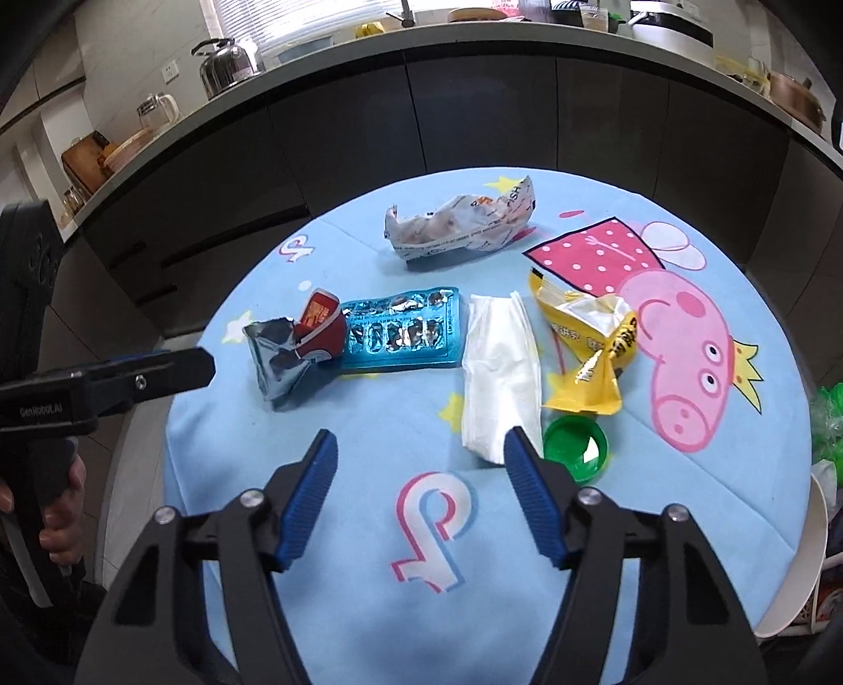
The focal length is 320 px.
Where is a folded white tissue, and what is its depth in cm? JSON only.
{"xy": [498, 371], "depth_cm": 17.9}
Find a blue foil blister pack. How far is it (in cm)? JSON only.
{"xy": [403, 329], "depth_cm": 21.3}
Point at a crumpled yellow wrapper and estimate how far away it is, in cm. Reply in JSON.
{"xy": [590, 342], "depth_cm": 17.0}
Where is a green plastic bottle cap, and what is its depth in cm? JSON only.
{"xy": [575, 445], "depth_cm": 15.6}
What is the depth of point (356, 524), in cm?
15.4
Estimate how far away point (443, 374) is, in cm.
20.2
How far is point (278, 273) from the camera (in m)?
0.30
